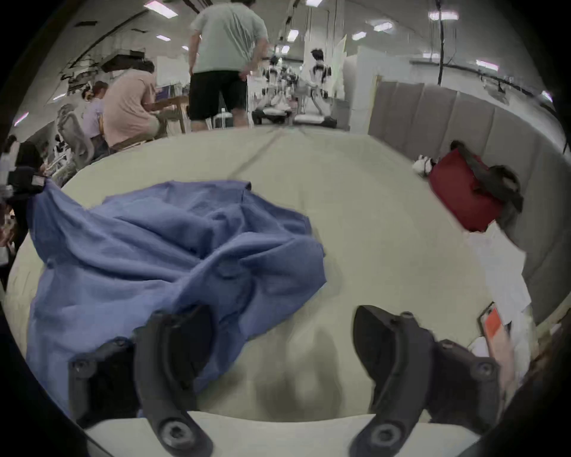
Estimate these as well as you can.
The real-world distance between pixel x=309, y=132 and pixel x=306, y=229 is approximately 0.521m.
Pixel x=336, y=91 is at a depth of 2.285m.
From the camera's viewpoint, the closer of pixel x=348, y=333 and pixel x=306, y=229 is pixel x=348, y=333.
